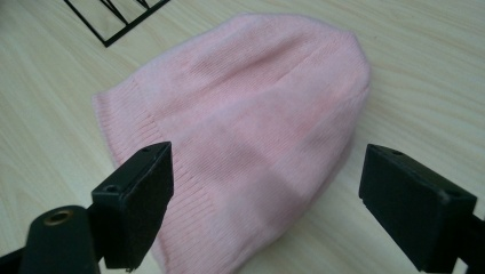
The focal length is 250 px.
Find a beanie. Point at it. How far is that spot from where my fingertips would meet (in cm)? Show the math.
Where the fingertips would meet: at (261, 151), depth ≈ 11.2 cm
Beanie: at (246, 127), depth ≈ 17.9 cm
Ahead = object depth - fingertip depth = 17.9 - 11.2 = 6.7 cm
Right of the fingertips ≈ -0.6 cm
Down from the fingertips ≈ -1.3 cm
Straight-line distance = sqrt(ahead^2 + right^2 + down^2) = sqrt(6.7^2 + (-0.6)^2 + (-1.3)^2) = 6.9 cm
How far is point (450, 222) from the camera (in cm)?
6.1
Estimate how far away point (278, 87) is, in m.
0.188
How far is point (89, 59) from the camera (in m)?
0.272
